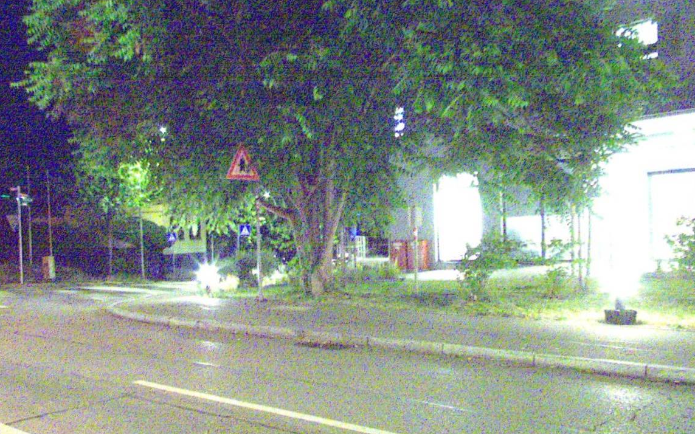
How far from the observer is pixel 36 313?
1262 cm

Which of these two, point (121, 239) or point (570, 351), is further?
point (121, 239)

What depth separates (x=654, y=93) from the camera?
1001 centimetres

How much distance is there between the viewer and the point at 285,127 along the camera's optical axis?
31.7 feet

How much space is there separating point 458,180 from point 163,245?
2920 centimetres

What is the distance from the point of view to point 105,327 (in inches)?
403

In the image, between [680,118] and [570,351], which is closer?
[570,351]

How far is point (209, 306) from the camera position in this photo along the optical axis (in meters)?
12.0

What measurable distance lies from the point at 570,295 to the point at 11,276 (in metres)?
27.7

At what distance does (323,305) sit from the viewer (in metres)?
11.6

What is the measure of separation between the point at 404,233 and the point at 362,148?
50.4 feet

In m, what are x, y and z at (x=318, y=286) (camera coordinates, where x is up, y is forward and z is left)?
(-1.43, 12.84, 0.62)

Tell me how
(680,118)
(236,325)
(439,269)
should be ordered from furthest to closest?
(439,269) → (680,118) → (236,325)

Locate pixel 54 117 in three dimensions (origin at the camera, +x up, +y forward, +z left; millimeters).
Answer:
(1781, 10578, 5340)

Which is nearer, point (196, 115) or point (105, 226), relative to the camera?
point (196, 115)

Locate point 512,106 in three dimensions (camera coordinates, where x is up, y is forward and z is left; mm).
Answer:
(1514, 9082, -2304)

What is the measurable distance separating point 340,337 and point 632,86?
5.85 m

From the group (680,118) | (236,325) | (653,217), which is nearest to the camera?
(236,325)

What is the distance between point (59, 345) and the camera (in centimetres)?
818

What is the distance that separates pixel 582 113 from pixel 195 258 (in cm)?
3840

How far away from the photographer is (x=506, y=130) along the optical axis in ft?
41.4

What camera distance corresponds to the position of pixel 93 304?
15.7 m

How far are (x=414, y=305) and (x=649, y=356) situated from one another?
495cm
